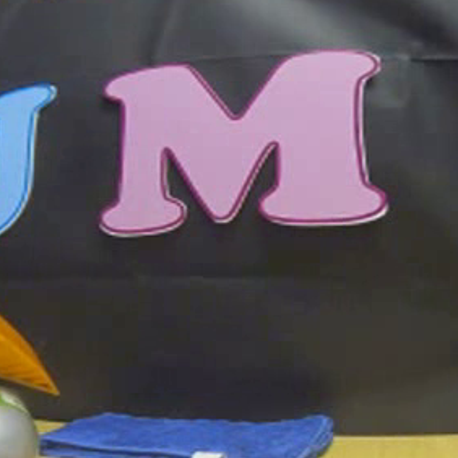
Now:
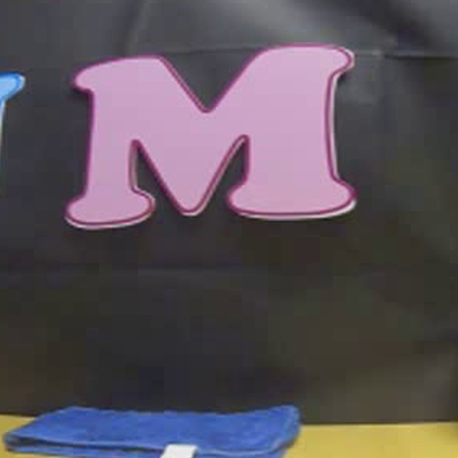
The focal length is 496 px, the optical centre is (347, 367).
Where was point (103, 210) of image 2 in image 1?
[136, 217]
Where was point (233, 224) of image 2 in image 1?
[265, 231]
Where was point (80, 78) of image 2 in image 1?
[110, 88]
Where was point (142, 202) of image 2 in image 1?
[174, 209]
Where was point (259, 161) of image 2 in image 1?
[289, 168]
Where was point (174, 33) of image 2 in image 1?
[200, 41]
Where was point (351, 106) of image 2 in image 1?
[380, 110]
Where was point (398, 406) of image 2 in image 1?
[436, 417]
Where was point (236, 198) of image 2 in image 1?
[267, 205]
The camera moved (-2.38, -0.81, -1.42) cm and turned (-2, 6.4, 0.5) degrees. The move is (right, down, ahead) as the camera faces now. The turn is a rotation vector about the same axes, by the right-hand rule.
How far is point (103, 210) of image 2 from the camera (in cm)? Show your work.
Same point in image 1: (136, 217)
Lens distortion: too large to triangulate
Depth ≈ 53.7 cm
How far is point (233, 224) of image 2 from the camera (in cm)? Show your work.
Same point in image 1: (265, 231)
Lens distortion: too large to triangulate
Depth ≈ 56.8 cm
